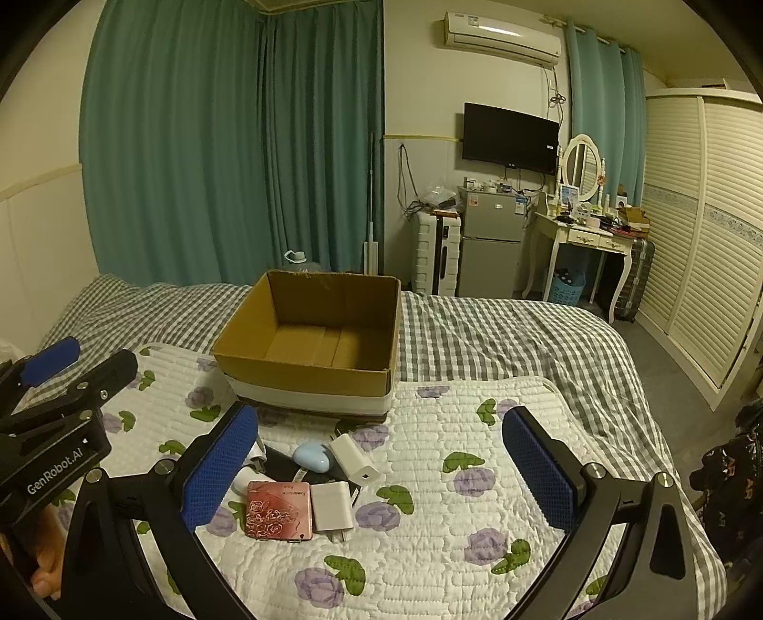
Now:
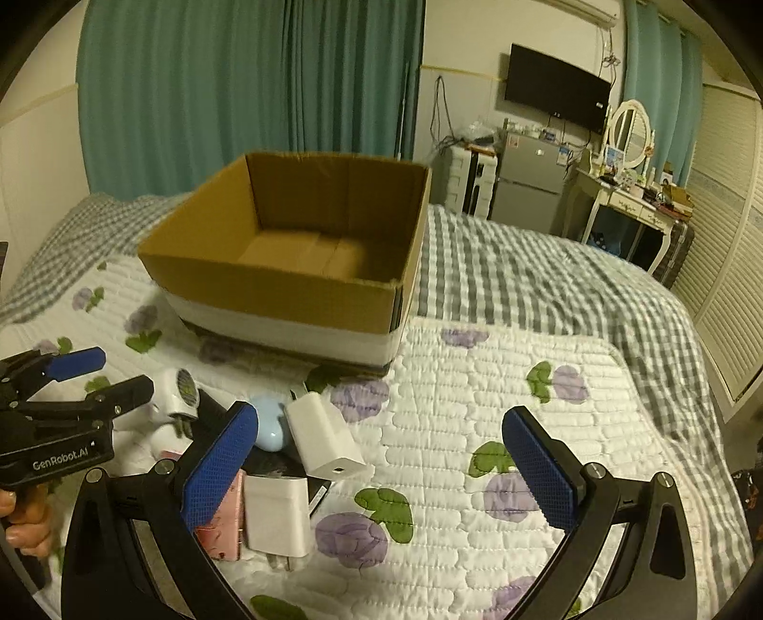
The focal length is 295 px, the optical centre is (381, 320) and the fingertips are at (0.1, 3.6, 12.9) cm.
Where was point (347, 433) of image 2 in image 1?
[367, 456]
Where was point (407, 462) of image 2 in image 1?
[404, 469]
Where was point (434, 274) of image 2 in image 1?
[409, 350]
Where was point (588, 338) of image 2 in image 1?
[525, 377]
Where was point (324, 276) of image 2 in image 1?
[340, 367]
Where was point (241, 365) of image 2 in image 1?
[288, 424]
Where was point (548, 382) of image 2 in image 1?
[493, 412]
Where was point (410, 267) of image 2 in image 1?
[394, 351]
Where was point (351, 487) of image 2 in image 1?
[373, 488]
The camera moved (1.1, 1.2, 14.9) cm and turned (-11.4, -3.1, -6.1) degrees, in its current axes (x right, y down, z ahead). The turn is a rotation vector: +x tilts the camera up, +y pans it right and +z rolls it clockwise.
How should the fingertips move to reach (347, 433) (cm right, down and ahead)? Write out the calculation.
In image 1: (367, 456)
Lens distortion: too large to triangulate
Depth ≈ 19.7 cm
Right of the camera ≈ -2.4 cm
Down from the camera ≈ 8.0 cm
From the fingertips = (right, down, depth) - fingertips = (-2.4, 8.0, 19.7) - (0.1, 3.6, 12.9) = (-2.5, 4.4, 6.8) cm
Between the fingers? no
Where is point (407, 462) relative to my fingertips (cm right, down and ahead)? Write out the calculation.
In image 1: (404, 469)
Lens distortion: too large to triangulate
Depth ≈ 19.0 cm
Right of the camera ≈ 1.8 cm
Down from the camera ≈ 10.0 cm
From the fingertips = (right, down, depth) - fingertips = (1.8, 10.0, 19.0) - (0.1, 3.6, 12.9) = (1.7, 6.4, 6.1) cm
Between the fingers? no
